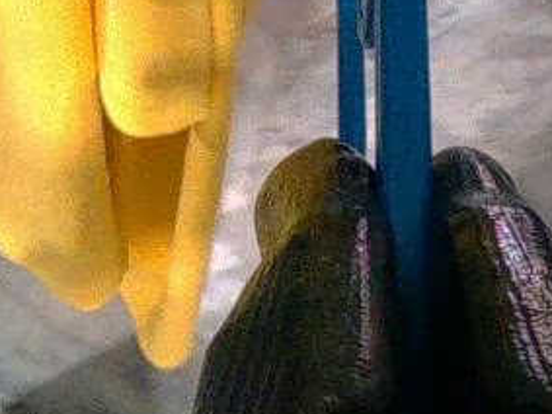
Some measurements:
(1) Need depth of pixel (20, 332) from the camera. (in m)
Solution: 0.752
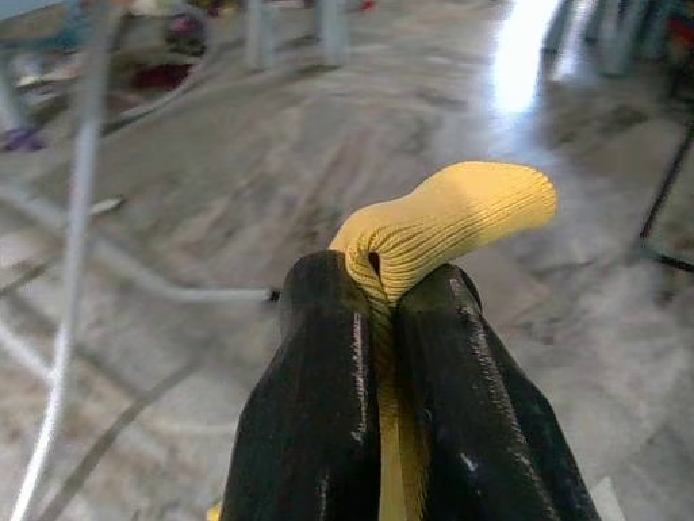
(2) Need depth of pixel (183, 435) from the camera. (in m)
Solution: 0.858
